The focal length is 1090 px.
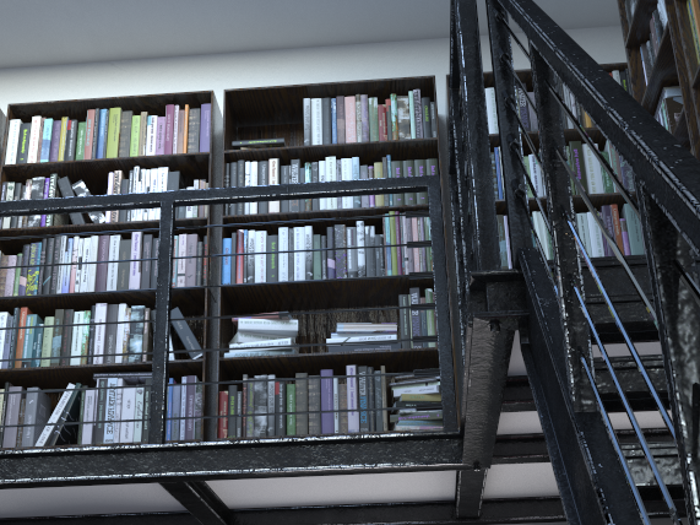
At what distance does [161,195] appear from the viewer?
137 inches

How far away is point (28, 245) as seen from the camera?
4.19 metres

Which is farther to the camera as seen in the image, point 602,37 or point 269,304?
point 602,37

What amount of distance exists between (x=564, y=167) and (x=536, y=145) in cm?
280

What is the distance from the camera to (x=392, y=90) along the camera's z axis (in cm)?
441

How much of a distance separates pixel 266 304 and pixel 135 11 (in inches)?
54.1

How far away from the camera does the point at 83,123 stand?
4407 mm

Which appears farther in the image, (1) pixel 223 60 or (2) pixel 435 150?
(1) pixel 223 60

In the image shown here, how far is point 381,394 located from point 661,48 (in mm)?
1507

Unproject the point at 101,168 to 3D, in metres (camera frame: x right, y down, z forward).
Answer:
(-1.00, -0.38, 4.35)

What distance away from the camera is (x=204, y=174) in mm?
4426

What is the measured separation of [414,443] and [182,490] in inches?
29.4

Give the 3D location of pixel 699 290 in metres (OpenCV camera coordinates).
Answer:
(0.26, 0.02, 0.82)

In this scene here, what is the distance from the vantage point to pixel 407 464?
120 inches

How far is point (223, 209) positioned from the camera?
4190 mm

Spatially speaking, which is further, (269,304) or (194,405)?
(269,304)

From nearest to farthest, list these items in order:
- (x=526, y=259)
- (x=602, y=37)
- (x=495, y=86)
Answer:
(x=526, y=259)
(x=495, y=86)
(x=602, y=37)

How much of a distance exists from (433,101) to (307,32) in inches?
25.7

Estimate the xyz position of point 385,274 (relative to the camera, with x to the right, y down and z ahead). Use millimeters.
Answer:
(131, 43, 4033)

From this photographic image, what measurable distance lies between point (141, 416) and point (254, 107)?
4.55 feet

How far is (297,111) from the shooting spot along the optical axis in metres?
4.54

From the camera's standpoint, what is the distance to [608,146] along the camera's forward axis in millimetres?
4173

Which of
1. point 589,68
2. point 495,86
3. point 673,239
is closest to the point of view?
point 673,239
